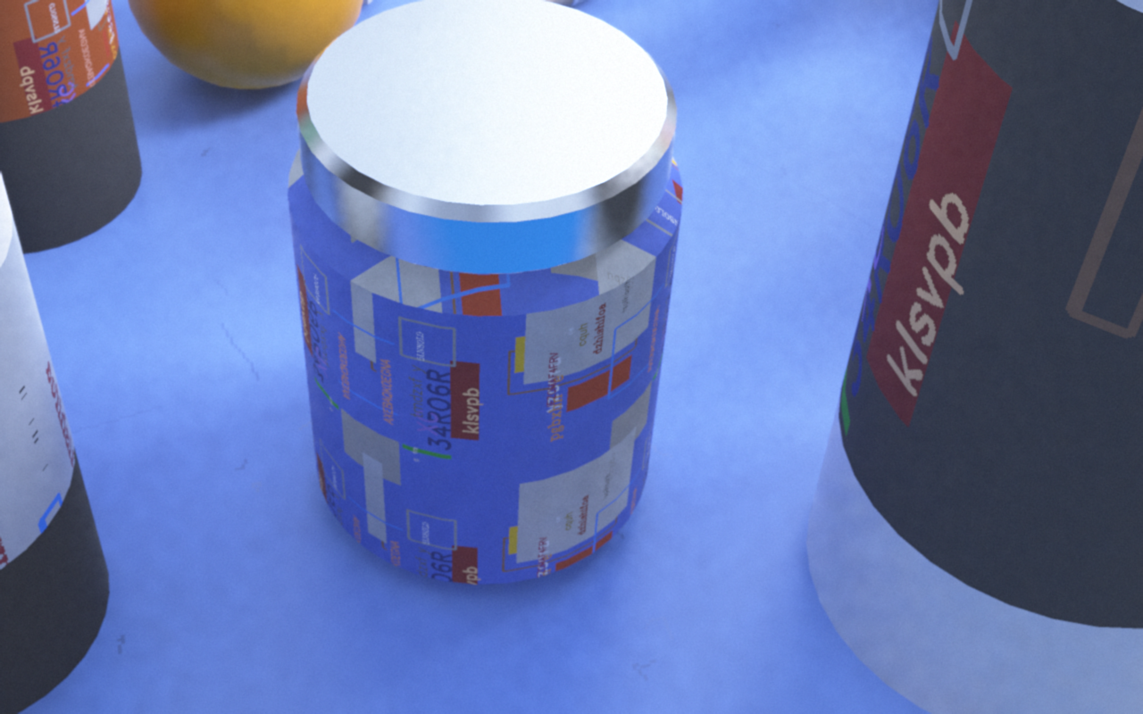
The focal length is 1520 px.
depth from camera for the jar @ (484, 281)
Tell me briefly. About 254 millimeters.
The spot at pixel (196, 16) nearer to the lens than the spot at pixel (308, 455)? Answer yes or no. No.
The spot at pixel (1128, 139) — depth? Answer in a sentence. The spot at pixel (1128, 139) sits about 202 millimeters away.
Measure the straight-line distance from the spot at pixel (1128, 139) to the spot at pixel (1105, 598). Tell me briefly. Estimated: 92 millimeters.
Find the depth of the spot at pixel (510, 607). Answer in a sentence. I'd say 310 millimeters.
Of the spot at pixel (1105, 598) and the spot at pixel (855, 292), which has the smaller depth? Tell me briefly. The spot at pixel (1105, 598), it seems.
